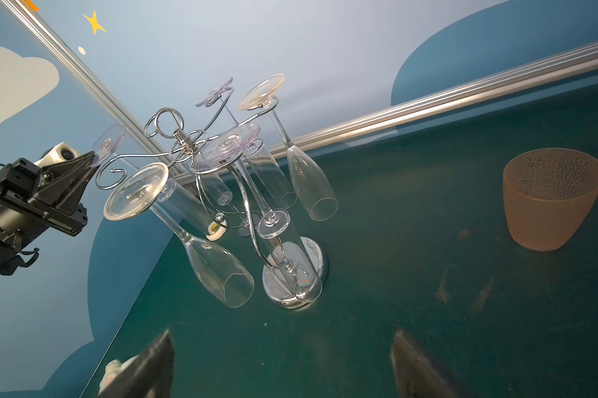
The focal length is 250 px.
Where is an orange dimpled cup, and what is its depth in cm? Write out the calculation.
Position in the image: (554, 180)
Edge pixels: (554, 148), (554, 250)
Size in pixels = 250 - 148 = 102 px
True size: about 12.4 cm
Distance = focal length * true size / size in pixels = 250 * 12.4 / 102 = 30.4 cm
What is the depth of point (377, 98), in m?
0.587
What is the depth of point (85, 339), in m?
0.696
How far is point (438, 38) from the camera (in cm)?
47.4
